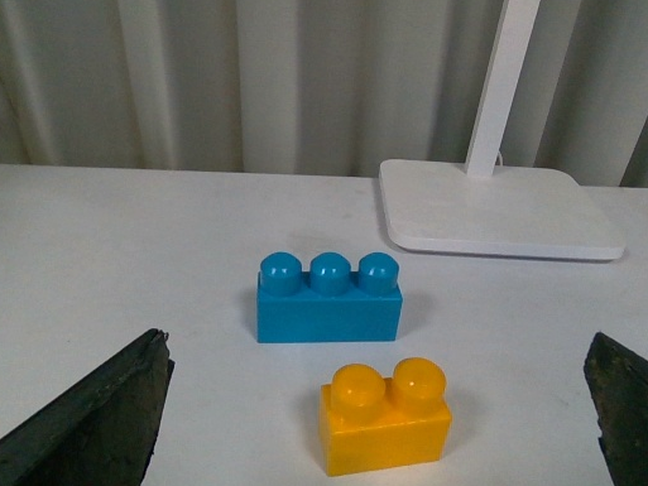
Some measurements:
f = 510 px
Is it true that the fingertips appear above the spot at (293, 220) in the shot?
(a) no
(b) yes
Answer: (a) no
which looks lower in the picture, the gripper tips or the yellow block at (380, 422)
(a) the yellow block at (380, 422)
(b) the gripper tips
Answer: (a) the yellow block at (380, 422)
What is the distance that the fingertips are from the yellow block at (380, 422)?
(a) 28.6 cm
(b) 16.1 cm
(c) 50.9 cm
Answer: (b) 16.1 cm
